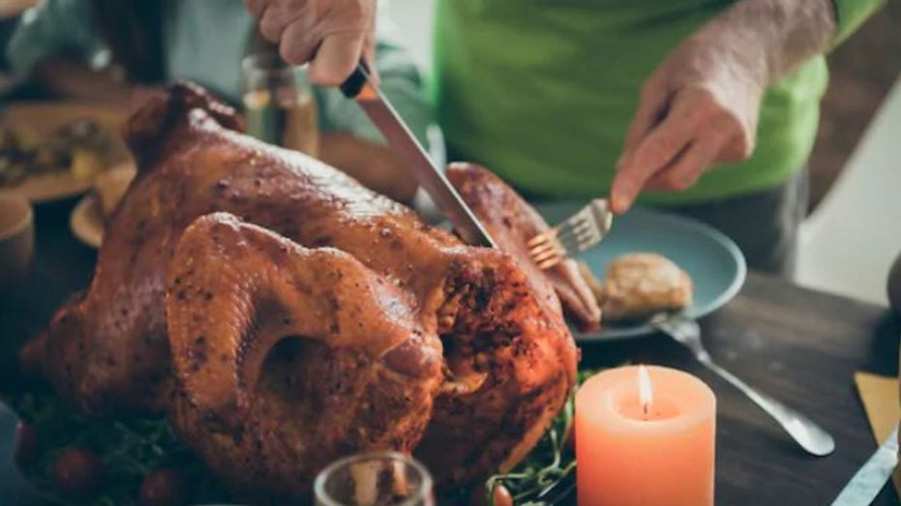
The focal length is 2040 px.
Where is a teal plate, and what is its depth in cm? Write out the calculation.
Location: (669, 243)
Opposite edges: (535, 208), (744, 276)
Size in pixels = sqrt((744 - 535)^2 + (276 - 208)^2) = 220 px
Real size ≈ 19.8 cm
Depth = focal length * real size / size in pixels = 2040 * 19.8 / 220 = 183.6 cm
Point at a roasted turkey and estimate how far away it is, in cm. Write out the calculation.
Location: (309, 312)
Opposite edges: (100, 266), (572, 367)
Size in pixels = sqrt((572 - 100)^2 + (367 - 266)^2) = 483 px
Real size ≈ 34.4 cm
Depth = focal length * real size / size in pixels = 2040 * 34.4 / 483 = 145.3 cm
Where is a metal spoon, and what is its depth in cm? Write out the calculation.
Location: (765, 401)
Opposite edges: (658, 314), (830, 452)
Size in pixels = sqrt((830 - 658)^2 + (452 - 314)^2) = 221 px
Real size ≈ 17.0 cm
Depth = focal length * real size / size in pixels = 2040 * 17.0 / 221 = 156.9 cm
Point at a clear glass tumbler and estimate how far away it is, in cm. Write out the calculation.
Location: (280, 103)
Opposite edges: (255, 53), (313, 156)
Size in pixels = sqrt((313 - 255)^2 + (156 - 53)^2) = 118 px
Real size ≈ 11.1 cm
Depth = focal length * real size / size in pixels = 2040 * 11.1 / 118 = 191.9 cm
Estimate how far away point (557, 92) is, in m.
1.994
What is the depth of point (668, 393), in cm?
143.0
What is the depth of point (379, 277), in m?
1.426
